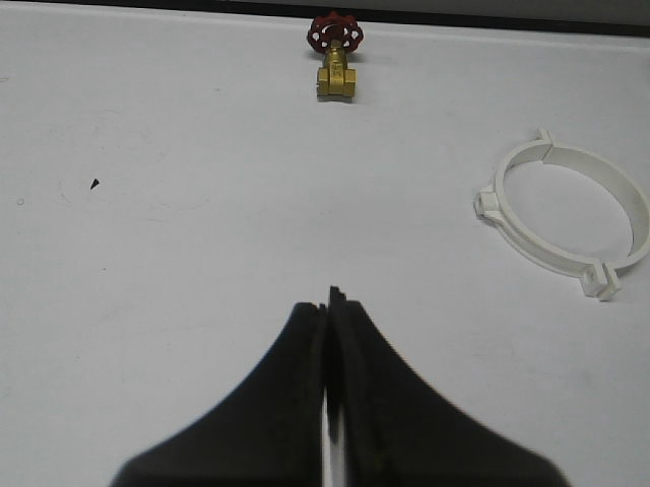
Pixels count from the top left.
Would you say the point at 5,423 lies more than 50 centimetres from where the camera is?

no

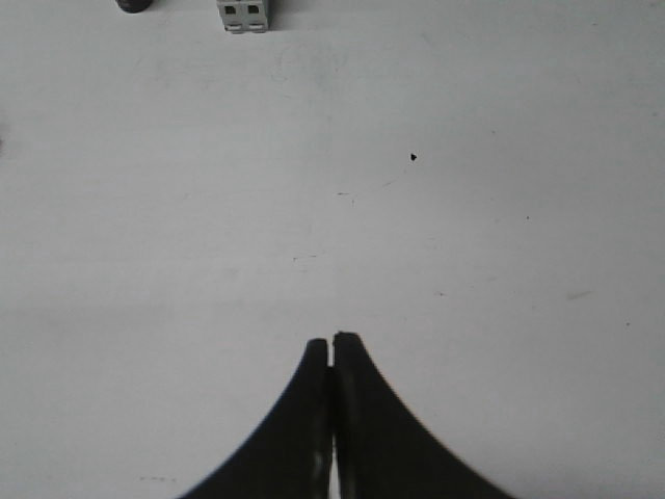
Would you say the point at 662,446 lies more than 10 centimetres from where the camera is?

yes

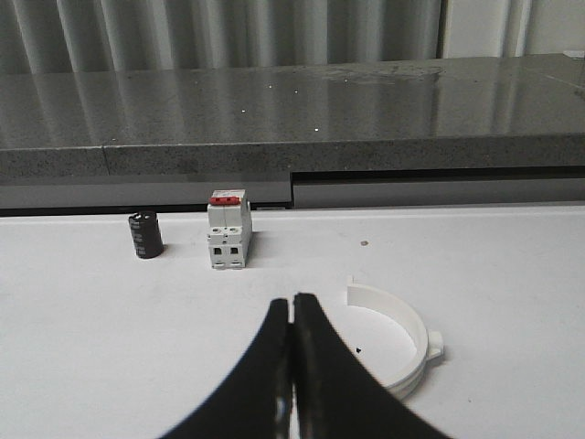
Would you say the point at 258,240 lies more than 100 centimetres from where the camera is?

no

